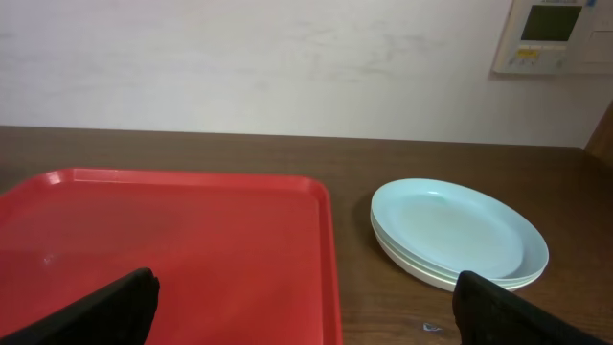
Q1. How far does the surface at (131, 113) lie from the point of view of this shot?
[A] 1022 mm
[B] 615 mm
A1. B

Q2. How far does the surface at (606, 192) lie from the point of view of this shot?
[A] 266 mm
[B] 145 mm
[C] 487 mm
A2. C

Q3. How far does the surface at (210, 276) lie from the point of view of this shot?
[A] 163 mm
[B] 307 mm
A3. B

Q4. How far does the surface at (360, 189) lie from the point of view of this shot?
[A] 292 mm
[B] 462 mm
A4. B

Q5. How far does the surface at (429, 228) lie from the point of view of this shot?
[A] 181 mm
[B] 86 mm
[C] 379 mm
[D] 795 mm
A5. C

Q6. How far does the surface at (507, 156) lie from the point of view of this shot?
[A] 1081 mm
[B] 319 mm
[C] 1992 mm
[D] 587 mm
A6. D

